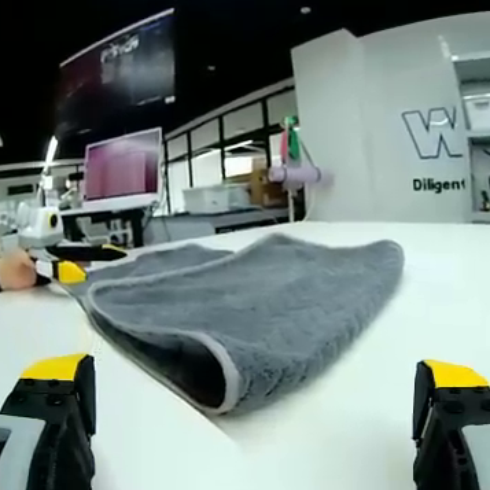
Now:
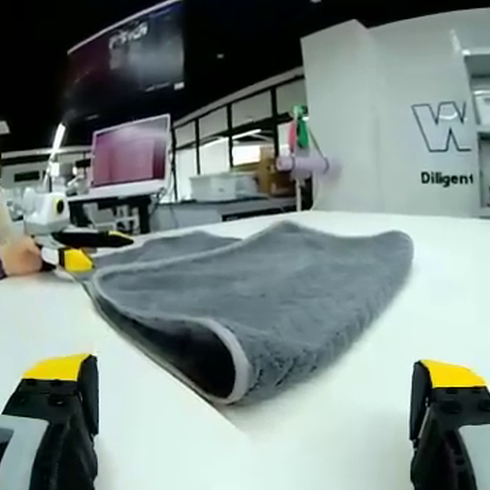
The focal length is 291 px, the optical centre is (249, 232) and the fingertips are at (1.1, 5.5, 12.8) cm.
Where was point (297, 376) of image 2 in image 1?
[286, 386]
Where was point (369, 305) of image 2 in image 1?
[359, 315]
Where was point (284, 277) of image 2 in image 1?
[275, 290]
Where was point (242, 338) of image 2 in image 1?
[232, 350]
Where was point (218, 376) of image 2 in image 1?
[210, 388]
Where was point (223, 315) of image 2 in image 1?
[214, 328]
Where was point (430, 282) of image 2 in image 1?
[423, 287]
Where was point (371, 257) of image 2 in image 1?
[361, 266]
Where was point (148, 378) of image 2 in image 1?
[143, 389]
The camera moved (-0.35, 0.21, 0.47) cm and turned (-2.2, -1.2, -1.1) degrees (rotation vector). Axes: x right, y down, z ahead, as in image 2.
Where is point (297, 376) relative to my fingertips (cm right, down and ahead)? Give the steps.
In image 1: (286, 386)
Lens distortion: too large to triangulate
Estimated depth ≈ 14.4 cm
Right of the camera ≈ 2.6 cm
Down from the camera ≈ 7.9 cm
From the fingertips = (right, down, depth) − fingertips = (2.6, 7.9, 14.4) − (1.1, 5.5, 12.8) = (1.5, 2.4, 1.6) cm
Would the fingertips close on that exact spot? no
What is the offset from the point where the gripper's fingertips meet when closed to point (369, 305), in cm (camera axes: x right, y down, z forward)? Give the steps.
In image 1: (359, 315)
Lens distortion: too large to triangulate
Estimated depth ≈ 21.9 cm
Right of the camera ≈ 9.9 cm
Down from the camera ≈ 6.0 cm
From the fingertips = (right, down, depth) − fingertips = (9.9, 6.0, 21.9) − (1.1, 5.5, 12.8) = (8.8, 0.5, 9.1) cm
Would the fingertips close on that exact spot? no
